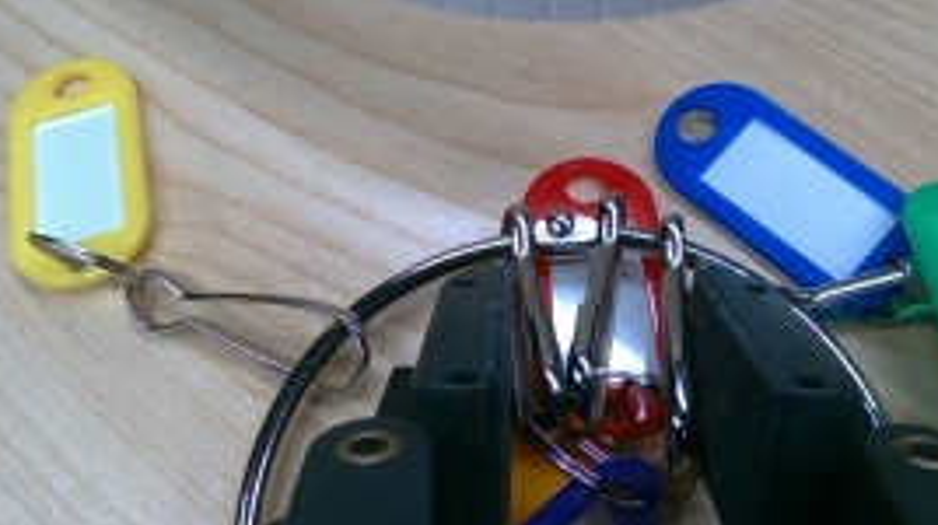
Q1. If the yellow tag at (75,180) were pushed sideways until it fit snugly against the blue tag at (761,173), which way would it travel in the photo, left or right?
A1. Right.

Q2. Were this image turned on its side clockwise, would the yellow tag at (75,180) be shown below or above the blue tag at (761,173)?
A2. Above.

